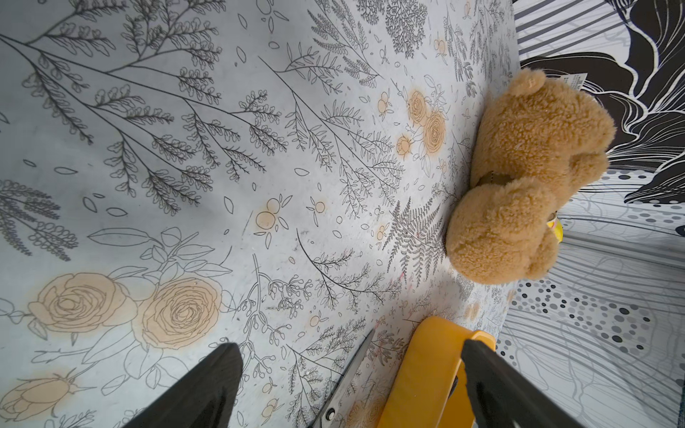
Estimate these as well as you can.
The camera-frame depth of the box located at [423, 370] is 0.289 m.
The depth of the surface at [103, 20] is 0.096 m.
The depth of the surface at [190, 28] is 0.113 m.
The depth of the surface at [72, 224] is 0.100 m.
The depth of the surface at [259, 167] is 0.147 m.
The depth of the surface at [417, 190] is 0.266 m.
